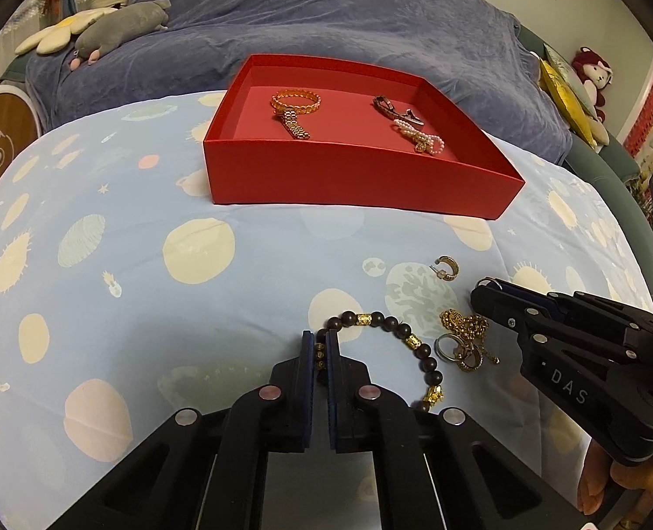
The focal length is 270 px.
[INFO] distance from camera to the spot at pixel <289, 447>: 60 mm.
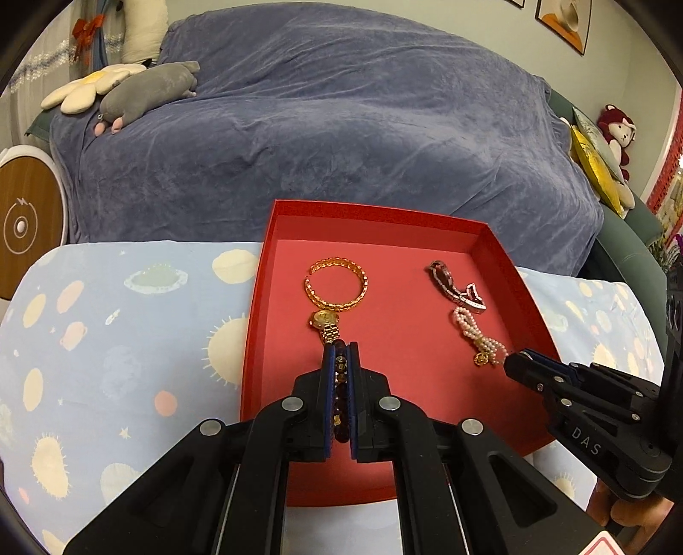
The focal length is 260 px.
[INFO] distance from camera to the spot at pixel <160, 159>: 548 mm.
